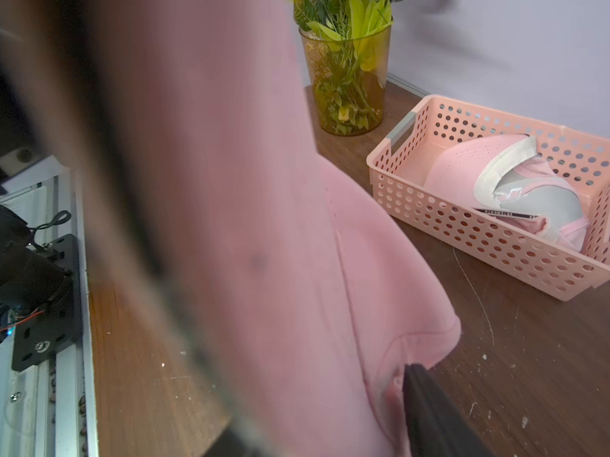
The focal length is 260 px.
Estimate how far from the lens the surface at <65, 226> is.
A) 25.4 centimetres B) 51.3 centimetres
B
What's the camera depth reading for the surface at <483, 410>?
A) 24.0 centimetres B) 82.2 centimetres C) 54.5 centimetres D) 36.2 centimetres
A
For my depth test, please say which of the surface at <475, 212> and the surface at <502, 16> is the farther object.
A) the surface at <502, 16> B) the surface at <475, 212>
A
